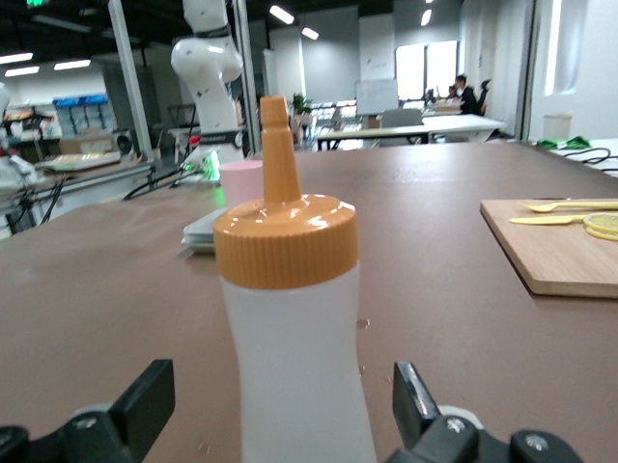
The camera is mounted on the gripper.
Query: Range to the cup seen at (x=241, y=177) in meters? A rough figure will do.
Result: Approx. 0.53 meters.
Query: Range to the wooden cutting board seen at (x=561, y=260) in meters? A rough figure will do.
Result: Approx. 0.41 meters.
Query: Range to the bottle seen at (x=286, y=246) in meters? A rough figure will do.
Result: Approx. 0.12 meters.
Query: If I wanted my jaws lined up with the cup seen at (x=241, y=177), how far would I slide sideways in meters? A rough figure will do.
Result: 0.08 meters left.
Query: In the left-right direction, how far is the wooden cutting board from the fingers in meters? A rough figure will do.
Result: 0.29 meters right.
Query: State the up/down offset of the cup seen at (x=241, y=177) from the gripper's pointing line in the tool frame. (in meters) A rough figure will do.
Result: 0.09 meters up.
